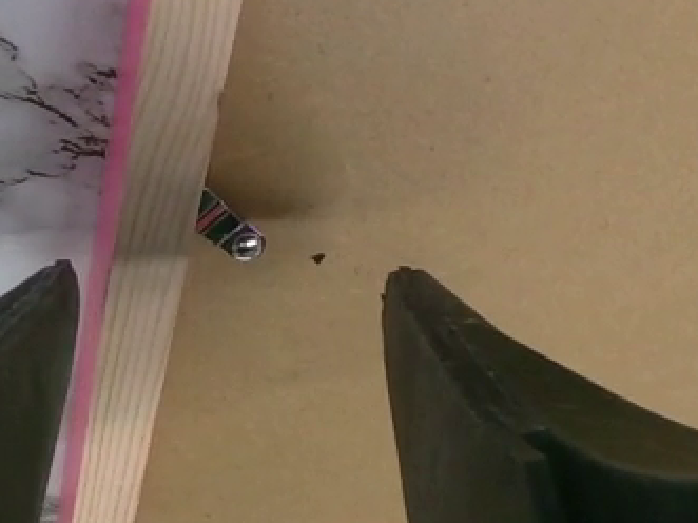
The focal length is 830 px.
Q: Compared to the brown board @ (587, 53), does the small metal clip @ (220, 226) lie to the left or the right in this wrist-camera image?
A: left
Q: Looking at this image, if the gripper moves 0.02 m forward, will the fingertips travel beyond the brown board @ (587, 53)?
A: nope
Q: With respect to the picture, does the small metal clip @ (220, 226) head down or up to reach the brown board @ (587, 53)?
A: up
